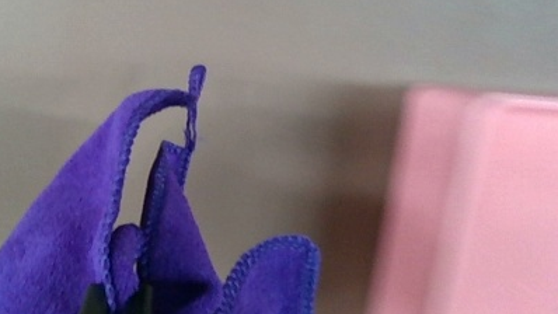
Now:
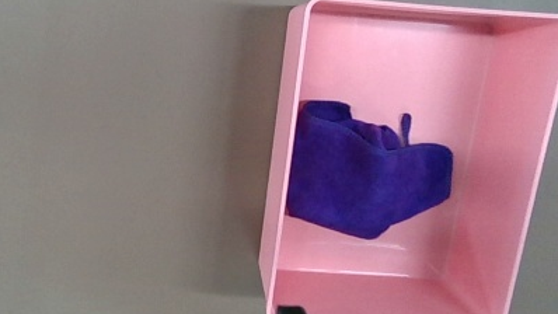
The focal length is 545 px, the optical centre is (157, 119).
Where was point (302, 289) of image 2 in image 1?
out of view
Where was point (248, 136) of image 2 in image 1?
[344, 269]
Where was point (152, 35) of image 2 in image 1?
[206, 128]
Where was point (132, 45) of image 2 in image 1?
[176, 142]
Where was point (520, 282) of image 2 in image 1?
out of view
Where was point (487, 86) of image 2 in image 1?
out of view
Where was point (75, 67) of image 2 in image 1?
hidden
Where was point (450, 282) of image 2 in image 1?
out of view
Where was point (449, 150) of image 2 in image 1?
out of view
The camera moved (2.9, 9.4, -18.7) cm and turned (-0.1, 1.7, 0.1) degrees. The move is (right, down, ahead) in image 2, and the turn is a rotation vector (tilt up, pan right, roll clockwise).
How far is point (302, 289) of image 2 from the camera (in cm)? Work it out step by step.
Match in image 1: out of view, so can't triangulate
Depth by eye ~ 59.4 cm
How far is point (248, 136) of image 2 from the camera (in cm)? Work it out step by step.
Match in image 1: (344, 269)
Lens distortion: small
With the camera's turn undone = (344, 269) rotated by (0.1, -1.7, -0.1) degrees = (326, 266)
Parallax in y = 266 - 136 = 130 px
Pixels from centre = 266 - 119 = 147 px
Depth = (focal length * move down - pixels from centre * move ahead) / parallax = (545 * 9.4 - 147 * (-18.7)) / 130 = (5123 - (-2748.9)) / 130 = 7871.9 / 130 = 60.6 cm
